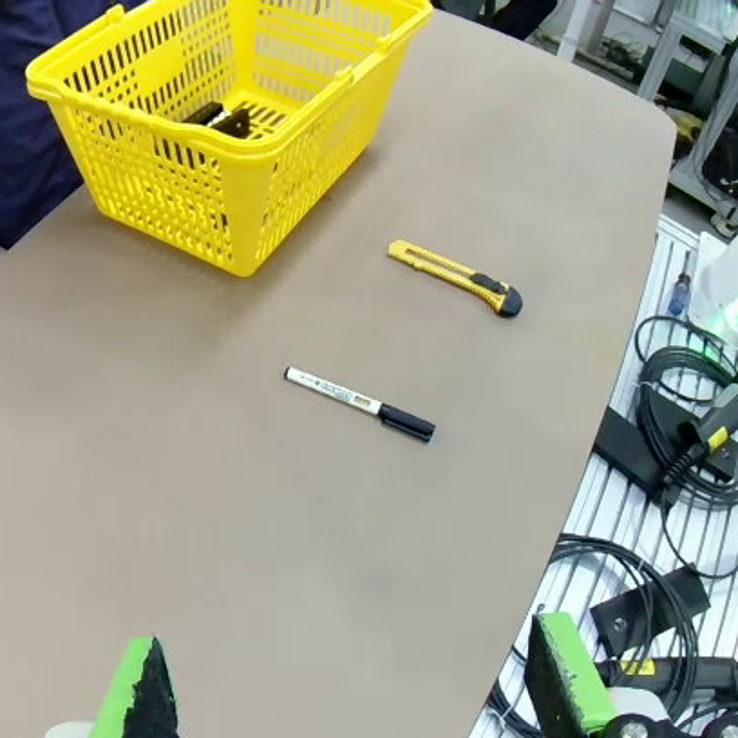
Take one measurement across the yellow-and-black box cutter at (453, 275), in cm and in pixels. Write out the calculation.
Real size ≈ 14.3 cm
Edges: (391, 244), (519, 308)
Size in pixels = √((519 − 391)² + (308 − 244)²) = 143 px
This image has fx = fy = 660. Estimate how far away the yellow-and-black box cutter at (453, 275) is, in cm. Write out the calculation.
Distance = focal length × real size ÷ size in pixels = 660 × 14.3 ÷ 143 = 66.0 cm
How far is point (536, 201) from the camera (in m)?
0.706
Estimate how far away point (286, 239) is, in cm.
64.4
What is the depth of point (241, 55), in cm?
70.1
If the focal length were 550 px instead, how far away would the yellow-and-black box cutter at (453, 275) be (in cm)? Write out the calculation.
Distance = focal length × real size ÷ size in pixels = 550 × 14.3 ÷ 143 = 55.0 cm
